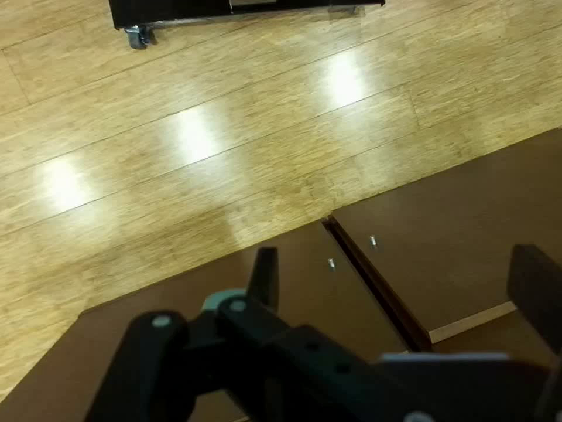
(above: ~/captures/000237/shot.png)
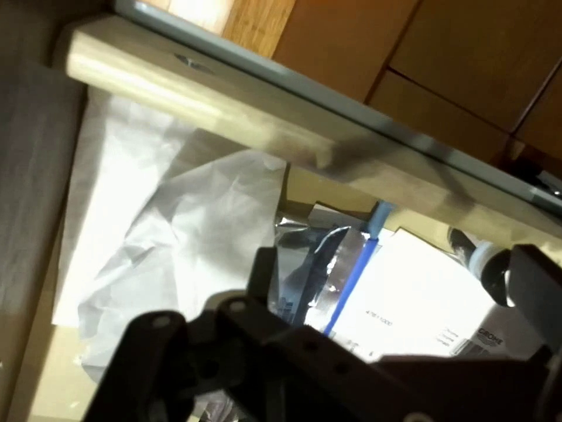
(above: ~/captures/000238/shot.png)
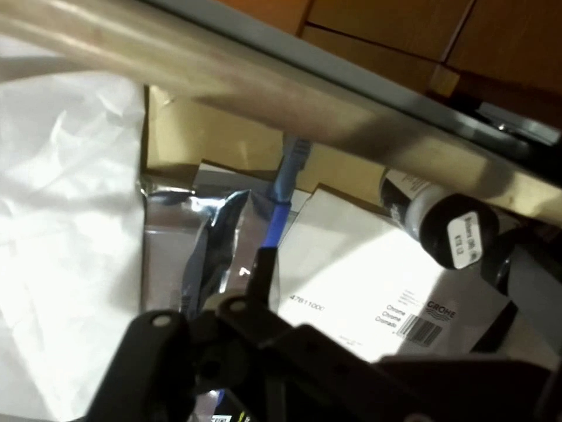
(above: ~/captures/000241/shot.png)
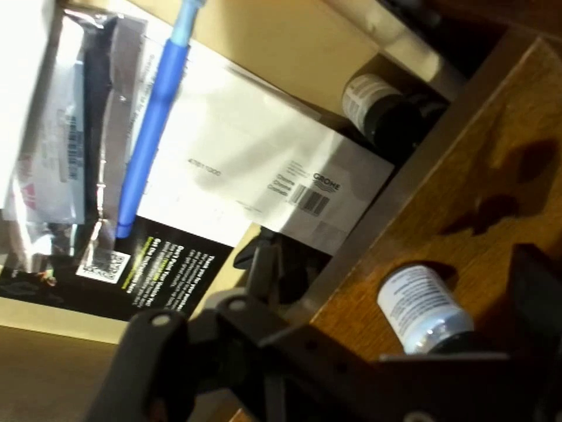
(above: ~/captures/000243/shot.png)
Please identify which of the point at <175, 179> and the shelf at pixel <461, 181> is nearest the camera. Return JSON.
{"value": "shelf at pixel <461, 181>"}
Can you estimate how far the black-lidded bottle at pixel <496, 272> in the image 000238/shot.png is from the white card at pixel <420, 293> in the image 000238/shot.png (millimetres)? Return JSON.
{"value_mm": 59}
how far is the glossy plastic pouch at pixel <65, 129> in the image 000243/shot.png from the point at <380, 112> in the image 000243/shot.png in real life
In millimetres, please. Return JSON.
{"value_mm": 164}
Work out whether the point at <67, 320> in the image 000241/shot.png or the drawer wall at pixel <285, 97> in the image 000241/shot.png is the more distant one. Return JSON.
{"value": "point at <67, 320> in the image 000241/shot.png"}
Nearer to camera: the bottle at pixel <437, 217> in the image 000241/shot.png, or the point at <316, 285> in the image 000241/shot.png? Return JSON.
{"value": "bottle at pixel <437, 217> in the image 000241/shot.png"}
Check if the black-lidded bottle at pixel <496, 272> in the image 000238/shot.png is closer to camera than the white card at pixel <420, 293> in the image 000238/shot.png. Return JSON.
{"value": true}
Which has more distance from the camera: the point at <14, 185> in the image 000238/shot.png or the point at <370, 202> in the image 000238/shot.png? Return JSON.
{"value": "point at <370, 202> in the image 000238/shot.png"}
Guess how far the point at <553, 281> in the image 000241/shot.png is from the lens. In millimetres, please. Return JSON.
{"value_mm": 124}
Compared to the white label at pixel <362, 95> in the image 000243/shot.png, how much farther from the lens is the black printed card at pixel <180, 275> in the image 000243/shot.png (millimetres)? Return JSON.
{"value_mm": 73}
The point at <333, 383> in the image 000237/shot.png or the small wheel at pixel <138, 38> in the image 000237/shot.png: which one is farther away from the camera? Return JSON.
{"value": "small wheel at pixel <138, 38> in the image 000237/shot.png"}
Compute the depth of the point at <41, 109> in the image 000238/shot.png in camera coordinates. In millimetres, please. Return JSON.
{"value_mm": 126}
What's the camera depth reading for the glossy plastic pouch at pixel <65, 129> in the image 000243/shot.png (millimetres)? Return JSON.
{"value_mm": 231}
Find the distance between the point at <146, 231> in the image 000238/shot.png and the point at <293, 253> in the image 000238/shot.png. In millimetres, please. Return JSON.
{"value_mm": 88}
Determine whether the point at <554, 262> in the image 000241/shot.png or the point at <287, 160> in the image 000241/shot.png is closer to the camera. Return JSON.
{"value": "point at <554, 262> in the image 000241/shot.png"}
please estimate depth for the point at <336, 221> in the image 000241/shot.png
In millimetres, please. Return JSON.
{"value_mm": 204}
